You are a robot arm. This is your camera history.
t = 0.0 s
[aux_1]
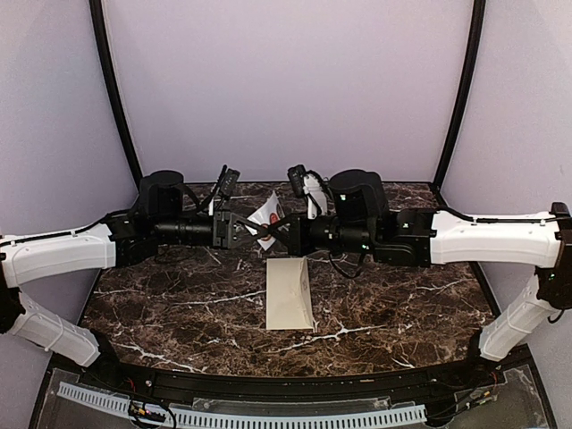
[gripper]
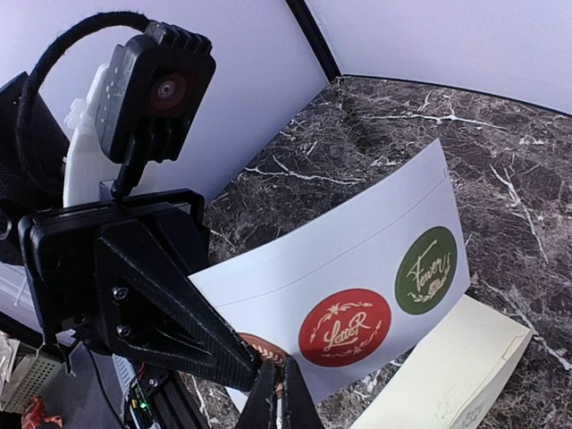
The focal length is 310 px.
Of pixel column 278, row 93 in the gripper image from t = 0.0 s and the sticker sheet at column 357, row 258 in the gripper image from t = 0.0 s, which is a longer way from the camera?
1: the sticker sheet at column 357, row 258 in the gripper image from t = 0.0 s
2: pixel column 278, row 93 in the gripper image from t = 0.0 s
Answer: 2
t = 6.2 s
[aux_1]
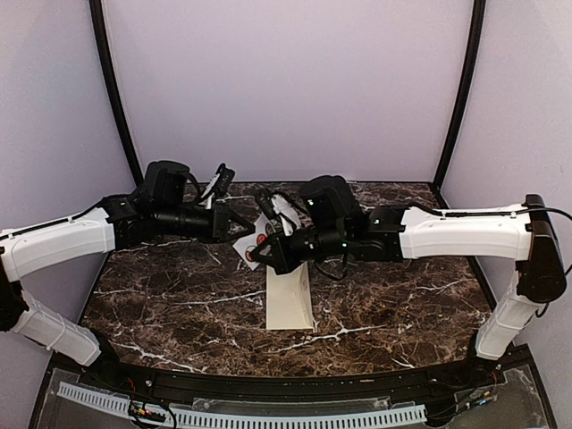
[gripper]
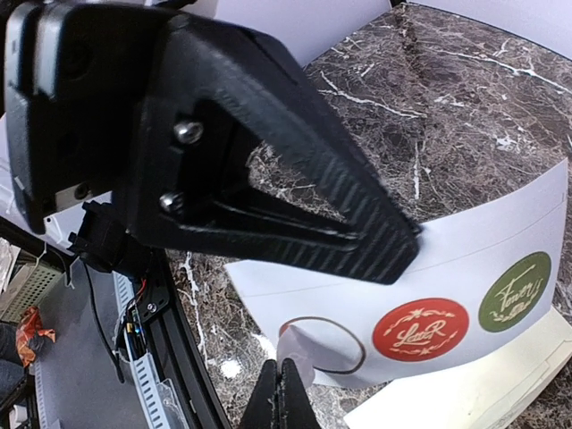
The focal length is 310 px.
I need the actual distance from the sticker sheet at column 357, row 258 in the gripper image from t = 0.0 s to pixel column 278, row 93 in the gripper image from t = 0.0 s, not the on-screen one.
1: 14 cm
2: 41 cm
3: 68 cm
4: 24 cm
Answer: 3
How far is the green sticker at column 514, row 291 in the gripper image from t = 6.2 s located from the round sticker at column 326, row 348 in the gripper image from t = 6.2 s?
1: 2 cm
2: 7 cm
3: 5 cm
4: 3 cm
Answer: 2
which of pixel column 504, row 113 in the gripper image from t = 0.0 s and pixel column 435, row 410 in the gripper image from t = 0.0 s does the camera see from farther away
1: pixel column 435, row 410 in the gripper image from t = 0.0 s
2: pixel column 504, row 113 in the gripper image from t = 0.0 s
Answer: 2
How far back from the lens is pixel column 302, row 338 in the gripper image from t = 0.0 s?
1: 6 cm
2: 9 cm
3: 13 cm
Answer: 2
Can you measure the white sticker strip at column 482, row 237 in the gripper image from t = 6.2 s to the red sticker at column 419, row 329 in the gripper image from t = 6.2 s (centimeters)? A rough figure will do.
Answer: 4 cm
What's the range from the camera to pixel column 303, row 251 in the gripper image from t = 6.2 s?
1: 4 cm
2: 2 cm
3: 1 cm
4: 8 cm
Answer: 4
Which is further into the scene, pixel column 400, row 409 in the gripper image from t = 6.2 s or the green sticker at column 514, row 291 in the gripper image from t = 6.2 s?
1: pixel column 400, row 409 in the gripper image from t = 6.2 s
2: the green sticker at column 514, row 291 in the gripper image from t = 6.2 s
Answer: 1
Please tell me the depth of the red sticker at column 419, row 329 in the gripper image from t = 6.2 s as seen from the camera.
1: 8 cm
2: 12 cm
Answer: 1
